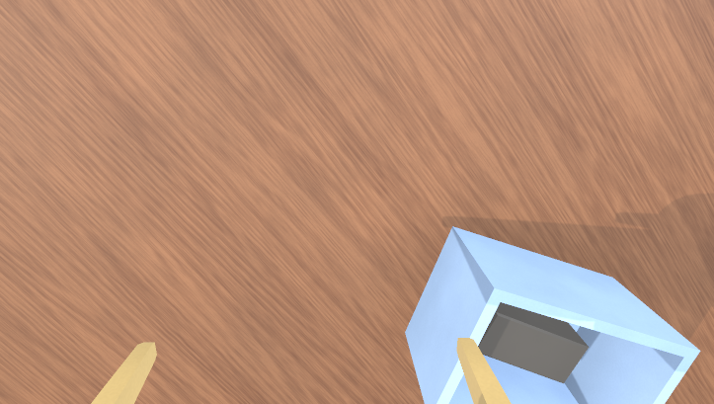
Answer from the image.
Q: How far away from the viewer does the bin at (560, 291) sit?
A: 10.4 centimetres
B: 32.7 centimetres
C: 22.4 centimetres
D: 15.3 centimetres
A: C: 22.4 centimetres
Q: What's the camera depth reading for pixel (630, 247)?
A: 27.3 centimetres
B: 19.3 centimetres
A: A: 27.3 centimetres
Q: Give me the depth of the block at (532, 342).
A: 24.1 centimetres
B: 195.2 centimetres
C: 97.3 centimetres
D: 48.5 centimetres
A: A: 24.1 centimetres
Q: pixel (91, 304) further than 60 centimetres from cam
A: Yes
B: No
A: B: No
